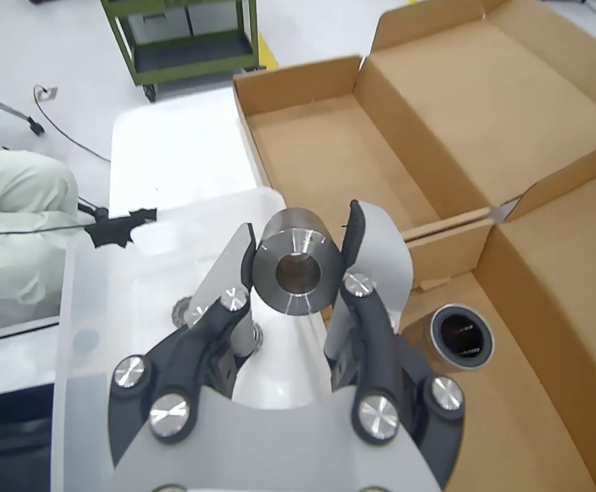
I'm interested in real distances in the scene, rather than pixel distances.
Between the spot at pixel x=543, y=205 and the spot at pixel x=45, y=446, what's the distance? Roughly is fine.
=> 33 in
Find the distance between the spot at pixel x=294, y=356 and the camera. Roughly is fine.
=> 11 in
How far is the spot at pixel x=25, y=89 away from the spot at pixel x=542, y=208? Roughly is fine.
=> 87 in
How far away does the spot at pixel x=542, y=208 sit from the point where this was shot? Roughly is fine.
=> 10 in
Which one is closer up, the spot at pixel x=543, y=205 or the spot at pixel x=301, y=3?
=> the spot at pixel x=543, y=205
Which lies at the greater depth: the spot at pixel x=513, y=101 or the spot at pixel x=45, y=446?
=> the spot at pixel x=45, y=446
